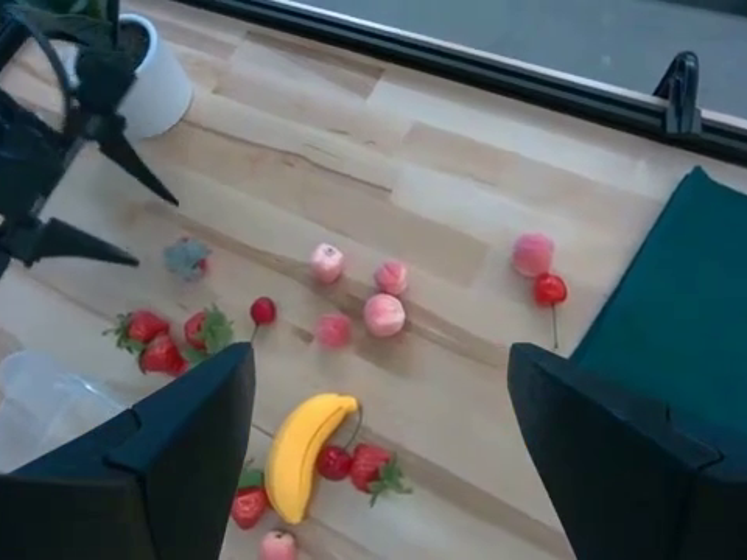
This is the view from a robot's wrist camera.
Q: What distance lies between the strawberry located at [375, 473] and the tips of the gripper (centimetres)?
A: 26.5
Q: is the banana more right than the gripper fingers
True or false?
A: False.
Q: Would a 10 centimeters advance of the TCP along its approach vector fall short of the banana? True or false?
A: True.
Q: wrist camera vertical offset from the gripper's centerline to the banana
Give it in centimetres.
A: down by 17.0
